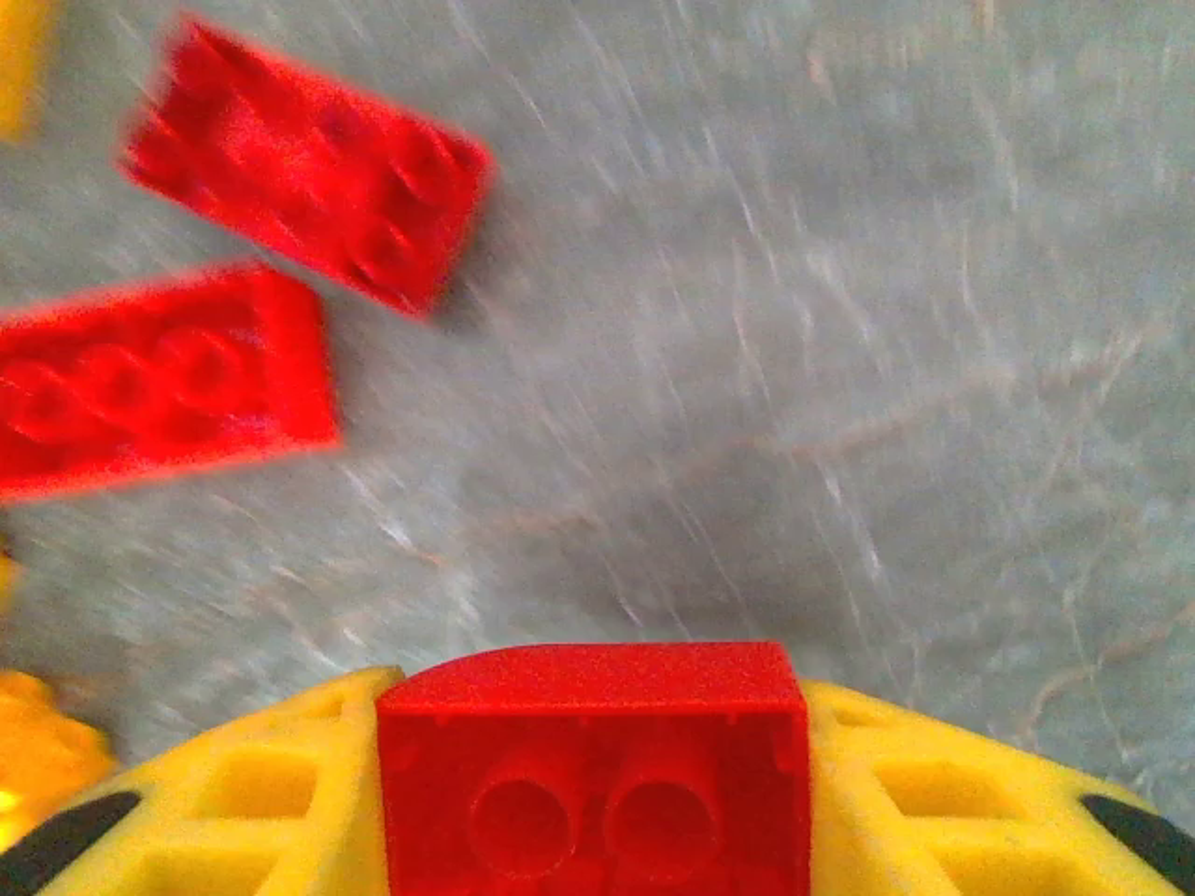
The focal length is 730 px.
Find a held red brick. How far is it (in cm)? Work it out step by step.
Position in the image: (594, 756)
Endpoints: (381, 769), (809, 769)
Size in pixels = 809 - 381 = 428 px
True size ≈ 4.3 cm
Distance from the camera = focal length × true size / size in pixels = 730 × 4.3 / 428 = 7.3 cm
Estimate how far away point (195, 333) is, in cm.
12.8
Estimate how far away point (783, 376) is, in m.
0.13
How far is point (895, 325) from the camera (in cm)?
13.1
